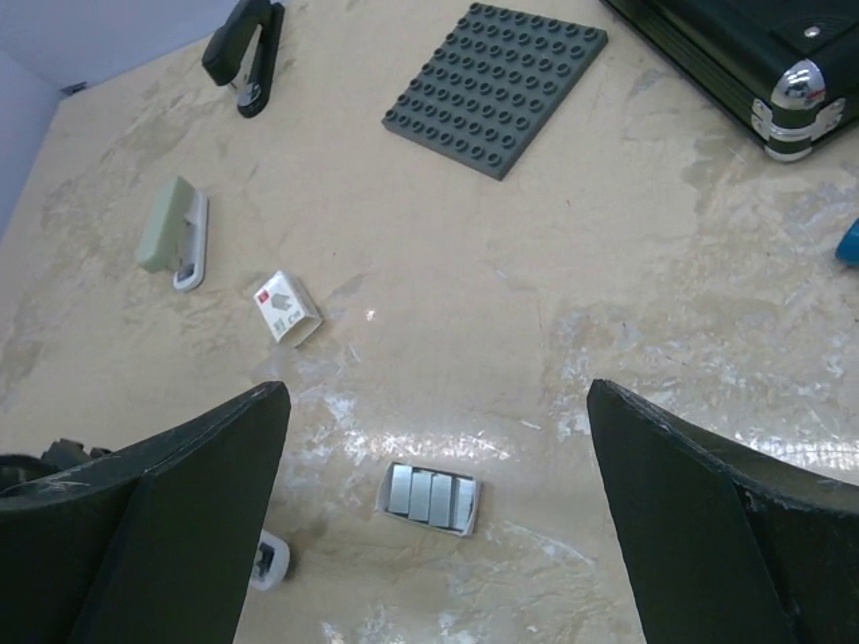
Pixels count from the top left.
- How far is the white box near (x=286, y=306) from the end effector fingertips?
[A] 186.6 centimetres
[B] 50.5 centimetres
[C] 97.1 centimetres
[D] 26.3 centimetres
- D
